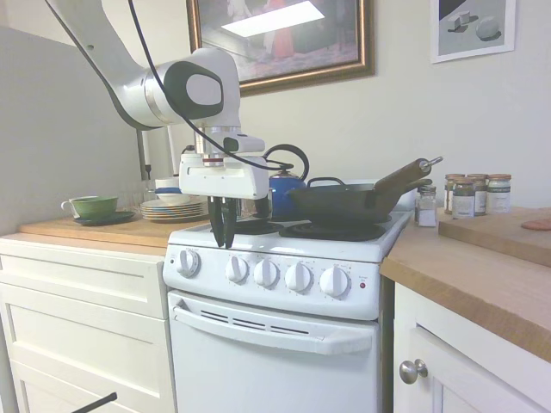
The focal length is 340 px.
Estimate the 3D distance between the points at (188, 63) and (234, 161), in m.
0.166
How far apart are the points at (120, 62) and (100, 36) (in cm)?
4.4
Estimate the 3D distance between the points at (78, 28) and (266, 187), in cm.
35.6
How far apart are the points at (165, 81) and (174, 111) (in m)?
0.043
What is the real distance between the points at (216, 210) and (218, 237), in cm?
5.3
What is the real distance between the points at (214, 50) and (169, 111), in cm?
14.4
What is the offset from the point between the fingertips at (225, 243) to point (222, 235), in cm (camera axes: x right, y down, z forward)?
-0.5, -1.5, 0.2
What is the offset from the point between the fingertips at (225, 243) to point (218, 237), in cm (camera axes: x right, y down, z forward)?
-1.2, -1.1, -0.7
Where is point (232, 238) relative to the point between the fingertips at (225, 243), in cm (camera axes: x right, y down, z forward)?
1.4, -0.9, -0.6
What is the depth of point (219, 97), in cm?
54.8
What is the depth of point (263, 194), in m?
0.590
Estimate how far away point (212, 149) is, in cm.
58.7
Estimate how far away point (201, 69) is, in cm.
51.9
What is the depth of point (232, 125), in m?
0.593
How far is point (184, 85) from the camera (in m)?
0.496
